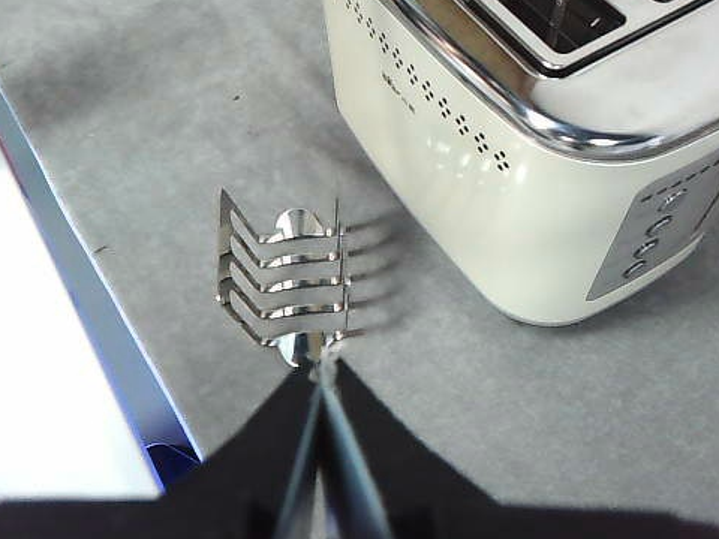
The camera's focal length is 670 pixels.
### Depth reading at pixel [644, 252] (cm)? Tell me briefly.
34.3 cm, roughly.

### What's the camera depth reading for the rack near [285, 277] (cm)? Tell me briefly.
44.2 cm or so.

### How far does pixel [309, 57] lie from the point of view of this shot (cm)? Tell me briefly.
Around 53.6 cm.

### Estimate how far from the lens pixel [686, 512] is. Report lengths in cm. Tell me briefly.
Roughly 36.0 cm.

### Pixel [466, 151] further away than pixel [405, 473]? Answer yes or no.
Yes.

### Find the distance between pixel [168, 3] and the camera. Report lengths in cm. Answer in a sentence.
It's about 58.0 cm away.

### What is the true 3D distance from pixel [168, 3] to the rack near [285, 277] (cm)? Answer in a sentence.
I'd say 30.1 cm.

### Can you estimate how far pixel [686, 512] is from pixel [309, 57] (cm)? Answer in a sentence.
They're about 40.2 cm apart.

